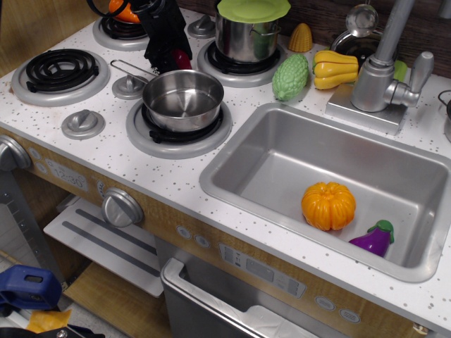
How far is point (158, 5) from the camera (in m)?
0.52
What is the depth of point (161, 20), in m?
0.53
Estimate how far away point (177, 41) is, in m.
0.59
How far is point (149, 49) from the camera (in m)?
0.55
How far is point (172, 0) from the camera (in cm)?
53.0
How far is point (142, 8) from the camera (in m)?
0.52
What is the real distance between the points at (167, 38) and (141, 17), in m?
0.04
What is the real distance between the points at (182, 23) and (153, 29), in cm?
3.7
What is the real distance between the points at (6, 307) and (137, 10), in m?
0.41
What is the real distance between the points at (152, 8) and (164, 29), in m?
0.03
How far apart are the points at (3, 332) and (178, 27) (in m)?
0.42
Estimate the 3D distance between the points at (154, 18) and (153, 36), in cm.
2.7
